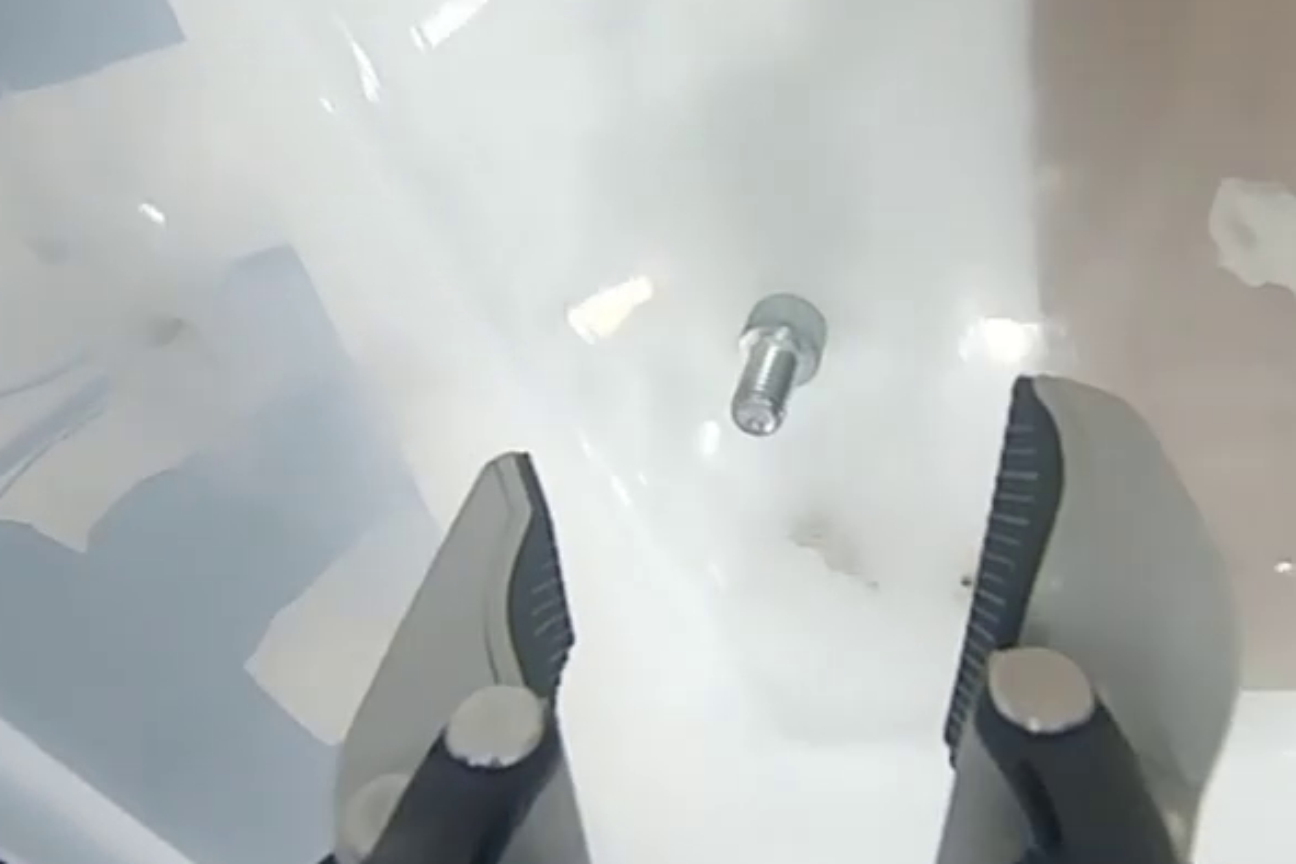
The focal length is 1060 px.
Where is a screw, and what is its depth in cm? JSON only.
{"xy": [786, 338], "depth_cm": 15.7}
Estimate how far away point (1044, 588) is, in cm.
9.9
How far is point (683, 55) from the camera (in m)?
0.135
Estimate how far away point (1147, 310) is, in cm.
15.0
